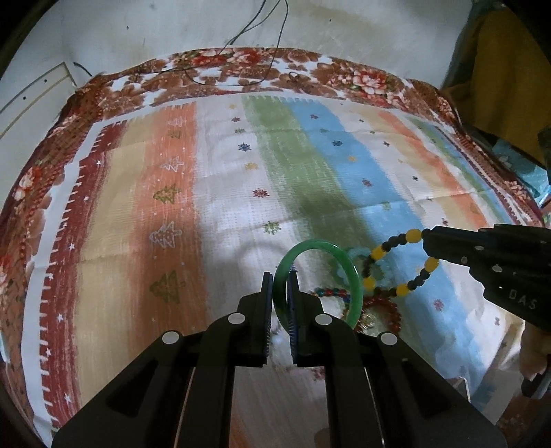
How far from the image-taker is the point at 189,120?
0.384 metres

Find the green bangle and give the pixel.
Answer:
[344,265]

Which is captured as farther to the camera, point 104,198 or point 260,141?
point 260,141

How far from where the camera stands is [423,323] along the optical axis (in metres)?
0.205

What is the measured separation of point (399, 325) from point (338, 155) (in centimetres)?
30.7

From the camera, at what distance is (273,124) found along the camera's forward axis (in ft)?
1.332

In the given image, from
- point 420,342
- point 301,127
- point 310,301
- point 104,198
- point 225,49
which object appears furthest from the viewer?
point 225,49

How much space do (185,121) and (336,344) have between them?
47.2 cm

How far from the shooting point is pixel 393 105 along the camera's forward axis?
68.5cm

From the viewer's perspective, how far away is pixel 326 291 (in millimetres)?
219

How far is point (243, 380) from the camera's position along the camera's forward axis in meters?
0.154

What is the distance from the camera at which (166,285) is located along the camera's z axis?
0.648ft

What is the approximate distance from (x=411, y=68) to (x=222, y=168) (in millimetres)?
1266

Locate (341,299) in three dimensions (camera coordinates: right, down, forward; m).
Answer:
(0.069, 0.080, 0.218)

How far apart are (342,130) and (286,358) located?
460mm

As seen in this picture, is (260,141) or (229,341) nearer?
(229,341)

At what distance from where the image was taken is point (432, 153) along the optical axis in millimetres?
487

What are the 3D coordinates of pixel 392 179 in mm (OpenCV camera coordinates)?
(217, -93, 358)
